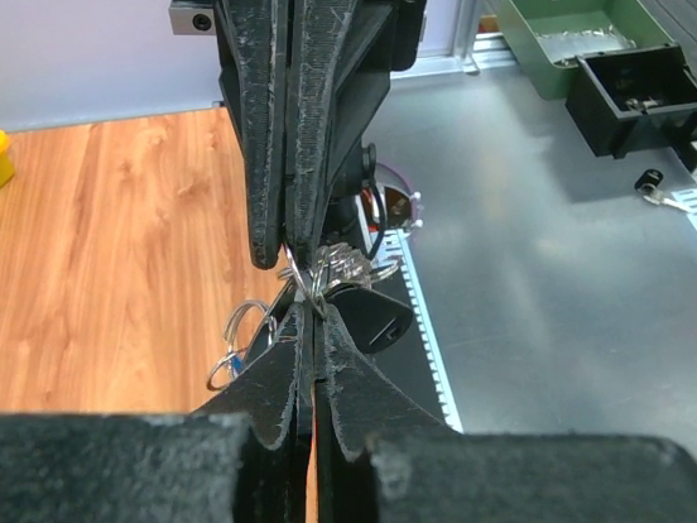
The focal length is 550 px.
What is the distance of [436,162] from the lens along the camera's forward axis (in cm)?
71.7

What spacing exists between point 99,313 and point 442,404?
0.373m

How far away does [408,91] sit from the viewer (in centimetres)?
80.2

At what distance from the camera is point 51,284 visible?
23.60 inches

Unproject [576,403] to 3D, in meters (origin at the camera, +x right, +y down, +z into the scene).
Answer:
(0.216, 0.135, 0.533)

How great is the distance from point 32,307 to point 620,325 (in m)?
0.632

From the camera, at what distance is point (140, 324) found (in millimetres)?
573

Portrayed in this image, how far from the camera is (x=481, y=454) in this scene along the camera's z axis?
34 millimetres

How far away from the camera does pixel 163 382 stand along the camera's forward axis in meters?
0.536

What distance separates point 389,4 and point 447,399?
43.9 cm

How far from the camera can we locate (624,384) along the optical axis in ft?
1.787

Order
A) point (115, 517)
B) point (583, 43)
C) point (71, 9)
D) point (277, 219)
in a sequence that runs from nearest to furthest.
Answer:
1. point (115, 517)
2. point (277, 219)
3. point (71, 9)
4. point (583, 43)

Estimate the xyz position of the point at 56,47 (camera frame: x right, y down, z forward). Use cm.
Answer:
(-40.6, -29.7, 72.6)

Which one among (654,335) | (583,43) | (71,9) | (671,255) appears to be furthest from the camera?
(583,43)

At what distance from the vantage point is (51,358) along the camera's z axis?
1.796 feet

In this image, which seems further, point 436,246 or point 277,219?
point 436,246

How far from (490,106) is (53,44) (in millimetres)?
617

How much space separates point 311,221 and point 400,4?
7.8 cm

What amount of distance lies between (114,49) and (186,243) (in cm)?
32.8

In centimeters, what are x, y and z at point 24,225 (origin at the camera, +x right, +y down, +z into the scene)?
(-40.0, -4.4, 64.8)

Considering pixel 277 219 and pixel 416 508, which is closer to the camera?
pixel 416 508

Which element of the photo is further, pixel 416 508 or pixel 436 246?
pixel 436 246

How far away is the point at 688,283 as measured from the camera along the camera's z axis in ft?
2.014
